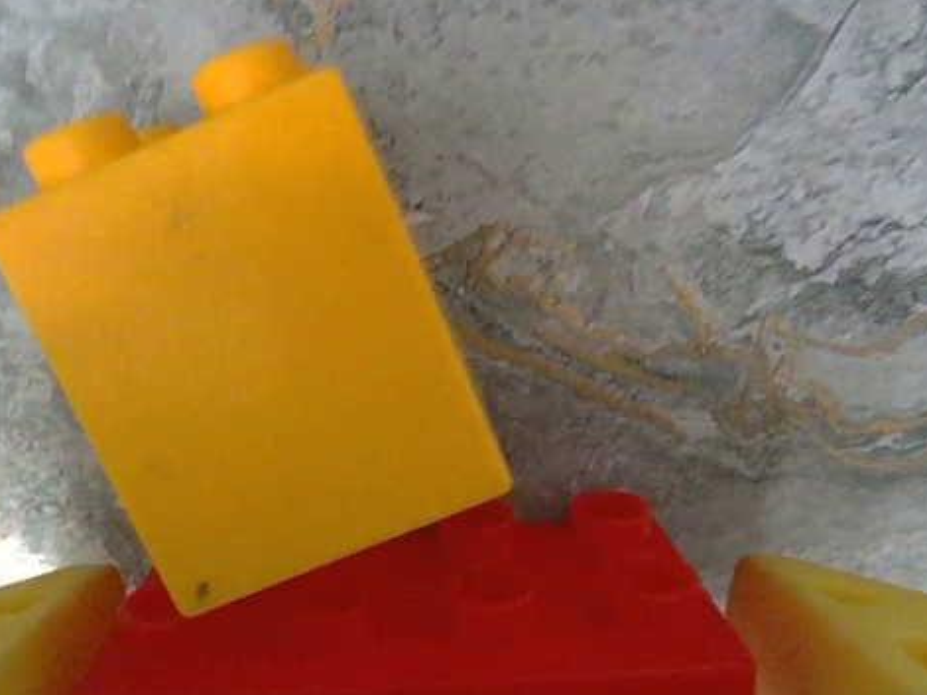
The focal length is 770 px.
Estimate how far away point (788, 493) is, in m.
0.10
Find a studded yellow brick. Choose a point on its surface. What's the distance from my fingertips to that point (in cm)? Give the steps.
Where the fingertips would meet: pixel (430, 599), depth ≈ 9.3 cm
Studded yellow brick: pixel (219, 286), depth ≈ 6.2 cm
Ahead = object depth − fingertip depth = 6.2 − 9.3 = -3.1 cm
Right of the fingertips ≈ -1.7 cm
Down from the fingertips ≈ -3.7 cm
Total distance = √(ahead² + right² + down²) = √((-3.1)² + (-1.7)² + (-3.7)²) = 5.1 cm
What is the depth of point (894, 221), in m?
0.09
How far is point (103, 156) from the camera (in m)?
0.06
